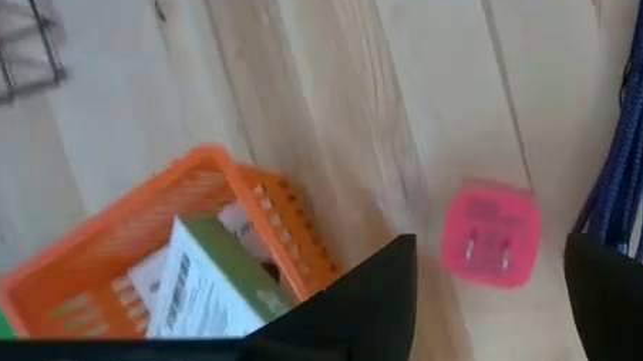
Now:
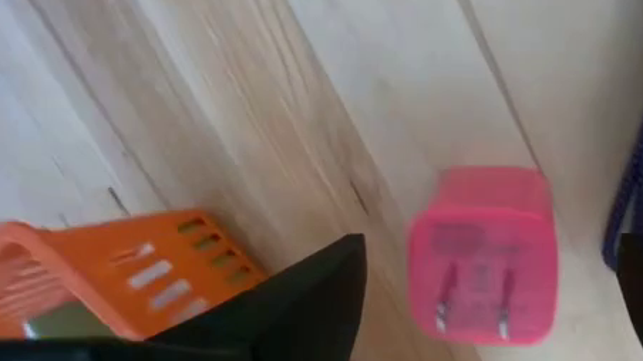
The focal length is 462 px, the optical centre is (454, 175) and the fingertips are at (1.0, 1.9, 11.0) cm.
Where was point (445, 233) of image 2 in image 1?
[473, 206]
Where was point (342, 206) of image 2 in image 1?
[388, 190]
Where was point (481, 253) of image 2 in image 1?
[494, 224]
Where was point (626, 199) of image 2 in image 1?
[586, 215]
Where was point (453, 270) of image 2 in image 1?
[474, 232]
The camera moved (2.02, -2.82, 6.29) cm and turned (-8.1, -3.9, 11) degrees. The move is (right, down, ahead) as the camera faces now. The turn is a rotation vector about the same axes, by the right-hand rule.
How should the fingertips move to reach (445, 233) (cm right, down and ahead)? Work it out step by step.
Same point in image 1: (473, 206)
Lens distortion: small
Corrected for the turn = (473, 206) rotated by (8.1, 3.9, -11) degrees = (504, 134)
Shift in y = 134 - 233 = -99 px
Pixels from centre = 134 - 175 = -41 px
Depth = (focal length * move down - pixels from centre * move ahead) / shift = (462 * (-2.82) - (-41) * 6.29) / (-99) = (-1302.84 - (-257.89)) / (-99) = -1044.95 / (-99) = 10.6 cm
Right of the camera = (x - centre x) * depth / focal length = (445 - 454) * 10.6 / 462 = -0.2 cm
Down from the camera = (y - centre y) * depth / focal length = (233 - 175) * 10.6 / 462 = 1.3 cm
Offset = (right, down, depth) - fingertips = (-0.2, 1.3, 10.6) - (1.0, 1.9, 11.0) = (-1.2, -0.6, -0.4) cm
If I closed now, would that point be between the fingertips? yes
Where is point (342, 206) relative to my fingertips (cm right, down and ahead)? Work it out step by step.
Same point in image 1: (388, 190)
Lens distortion: small
Corrected for the turn = (388, 190) rotated by (8.1, 3.9, -11) degrees = (417, 134)
Shift in x = 417 - 342 = 75 px
Pixels from centre = 417 - 454 = -37 px
Depth = (focal length * move right - pixels from centre * move ahead) / shift = (462 * 2.02 - (-37) * 6.29) / 75 = (933.24 - (-232.73)) / 75 = 1165.97 / 75 = 15.5 cm
Right of the camera = (x - centre x) * depth / focal length = (342 - 454) * 15.5 / 462 = -3.8 cm
Down from the camera = (y - centre y) * depth / focal length = (206 - 175) * 15.5 / 462 = 1.0 cm
Offset = (right, down, depth) - fingertips = (-3.8, 1.0, 15.5) - (1.0, 1.9, 11.0) = (-4.8, -0.9, 4.5) cm
If I closed now, would that point be between the fingertips? no
